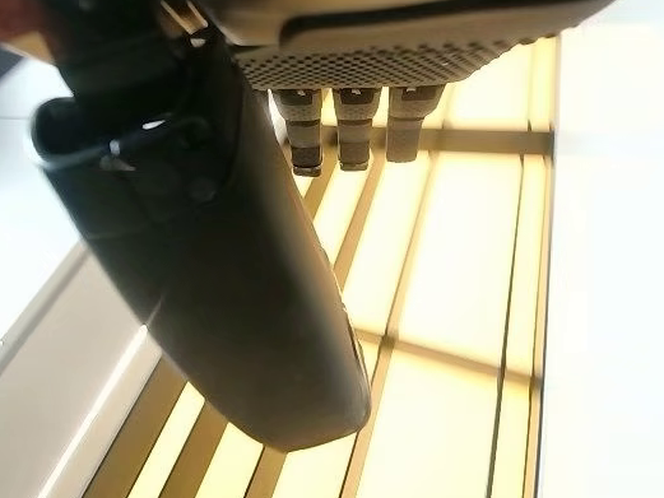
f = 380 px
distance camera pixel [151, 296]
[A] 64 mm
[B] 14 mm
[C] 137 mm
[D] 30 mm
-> A
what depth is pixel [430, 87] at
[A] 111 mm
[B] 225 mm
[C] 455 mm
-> A
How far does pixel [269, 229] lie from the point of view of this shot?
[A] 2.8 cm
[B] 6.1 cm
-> B
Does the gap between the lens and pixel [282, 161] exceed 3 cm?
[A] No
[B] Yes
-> B
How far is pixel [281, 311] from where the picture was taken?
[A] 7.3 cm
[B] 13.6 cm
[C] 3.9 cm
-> A
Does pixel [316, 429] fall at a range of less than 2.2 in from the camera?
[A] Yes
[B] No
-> B
